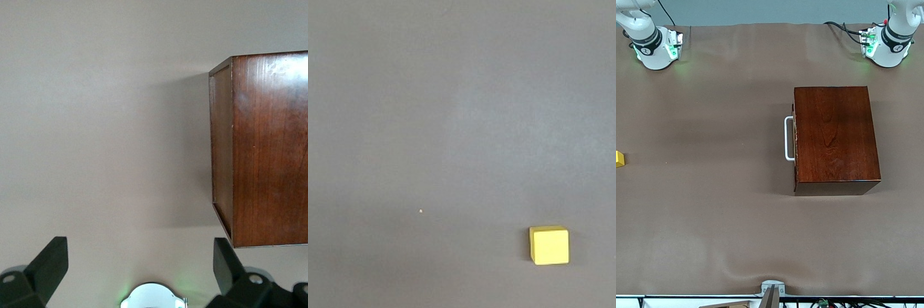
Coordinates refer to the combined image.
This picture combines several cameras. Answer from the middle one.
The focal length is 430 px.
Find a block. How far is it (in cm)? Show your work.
Location: (549, 245)
Edge pixels: (530, 246), (569, 246)
Size in the image = 569 − 530 = 39 px
Physical size ≈ 5.8 cm
Depth = focal length × physical size / size in the image = 430 × 5.8 / 39 = 63.9 cm
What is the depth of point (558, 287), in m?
0.675
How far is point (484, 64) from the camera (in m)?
0.633
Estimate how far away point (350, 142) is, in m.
0.646
